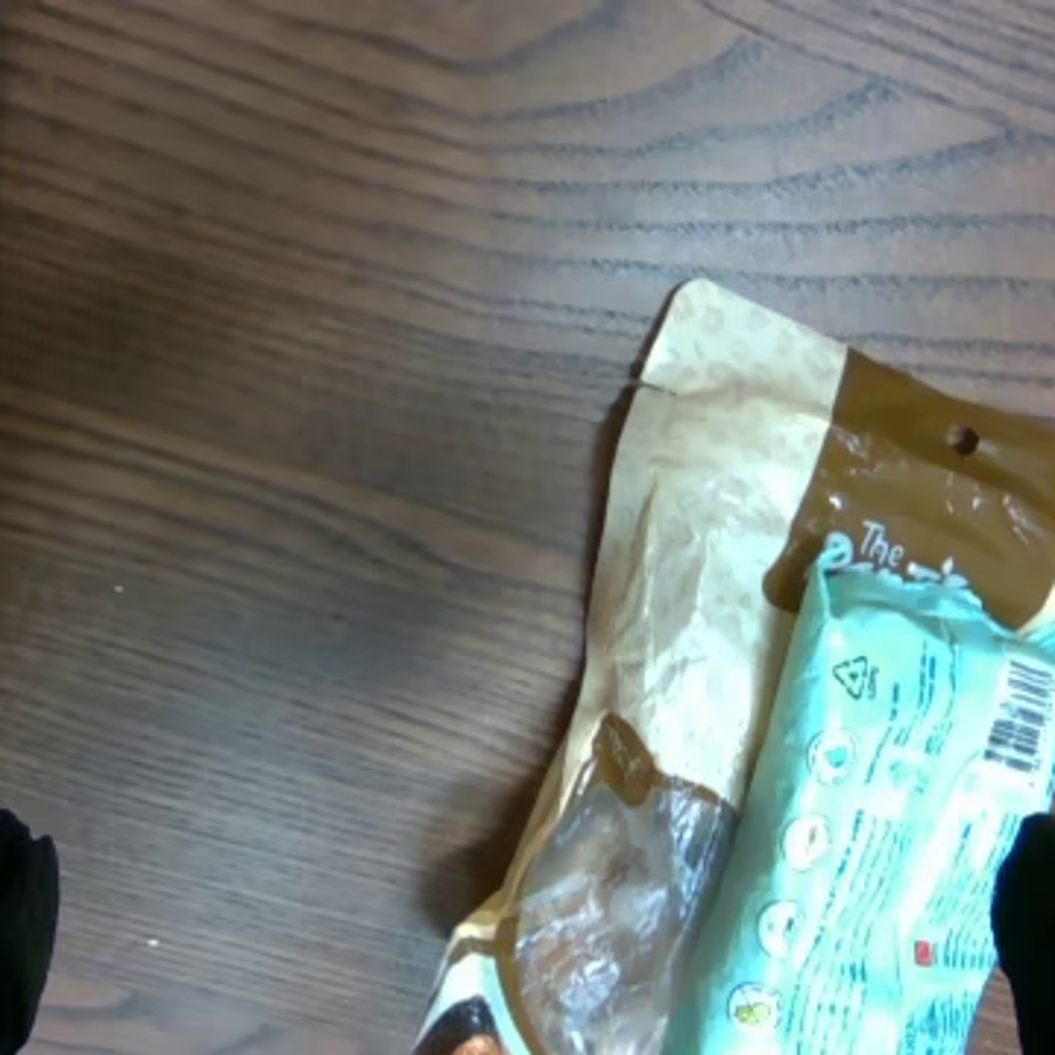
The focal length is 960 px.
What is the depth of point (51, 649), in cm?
24.2
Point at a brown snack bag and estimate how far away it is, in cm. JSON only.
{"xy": [798, 455], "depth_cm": 21.4}
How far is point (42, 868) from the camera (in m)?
0.096
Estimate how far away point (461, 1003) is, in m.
0.238
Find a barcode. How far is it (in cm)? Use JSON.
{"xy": [1027, 704], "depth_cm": 21.3}
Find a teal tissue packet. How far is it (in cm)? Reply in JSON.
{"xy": [930, 707], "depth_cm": 20.5}
